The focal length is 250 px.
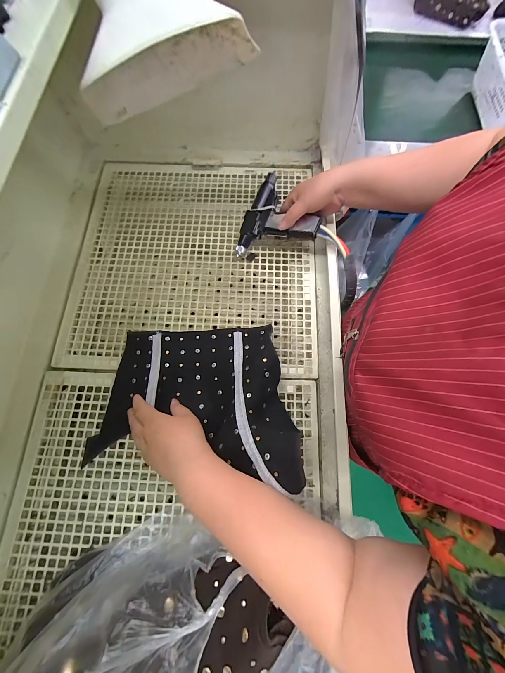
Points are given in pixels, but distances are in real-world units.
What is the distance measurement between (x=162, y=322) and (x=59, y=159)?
15.69 inches

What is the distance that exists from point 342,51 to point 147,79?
29.3cm

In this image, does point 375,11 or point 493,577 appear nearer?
point 493,577

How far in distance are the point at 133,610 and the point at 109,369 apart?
0.299 meters

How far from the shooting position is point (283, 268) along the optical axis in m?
0.465

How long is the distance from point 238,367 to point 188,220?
311mm

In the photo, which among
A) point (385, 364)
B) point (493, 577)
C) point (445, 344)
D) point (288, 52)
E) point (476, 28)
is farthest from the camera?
point (476, 28)

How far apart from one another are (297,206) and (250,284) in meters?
0.147

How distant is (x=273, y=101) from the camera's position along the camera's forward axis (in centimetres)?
48.5

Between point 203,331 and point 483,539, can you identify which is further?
point 203,331

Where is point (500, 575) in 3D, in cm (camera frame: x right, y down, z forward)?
(12.1, 11.7, 12.2)

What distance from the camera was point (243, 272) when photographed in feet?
1.511

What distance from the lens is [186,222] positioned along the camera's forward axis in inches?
19.22

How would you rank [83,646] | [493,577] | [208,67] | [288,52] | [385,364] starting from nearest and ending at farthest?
1. [493,577]
2. [385,364]
3. [83,646]
4. [208,67]
5. [288,52]

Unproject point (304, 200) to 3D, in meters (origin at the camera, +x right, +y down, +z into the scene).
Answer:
(0.082, -0.214, 0.391)

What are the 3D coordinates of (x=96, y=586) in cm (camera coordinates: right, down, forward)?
(-18.2, 29.1, 29.2)

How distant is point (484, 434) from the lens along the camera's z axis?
144 mm

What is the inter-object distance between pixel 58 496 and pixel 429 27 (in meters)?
1.391

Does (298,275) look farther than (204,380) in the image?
Yes

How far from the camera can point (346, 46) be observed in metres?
0.360

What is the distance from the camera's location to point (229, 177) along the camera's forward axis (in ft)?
1.714

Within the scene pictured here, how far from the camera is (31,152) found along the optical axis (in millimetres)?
445

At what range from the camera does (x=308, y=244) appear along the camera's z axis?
47.4 cm
